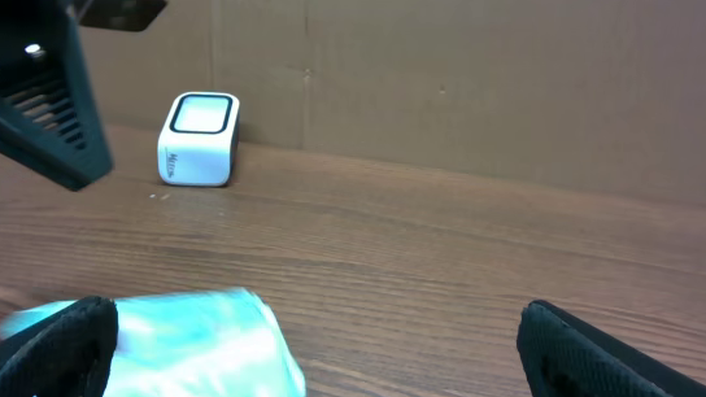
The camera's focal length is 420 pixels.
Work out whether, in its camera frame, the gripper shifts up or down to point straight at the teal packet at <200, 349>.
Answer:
Down
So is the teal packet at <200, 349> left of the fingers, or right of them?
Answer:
Left
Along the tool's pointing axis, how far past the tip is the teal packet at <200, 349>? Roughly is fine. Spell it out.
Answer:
Fourteen centimetres
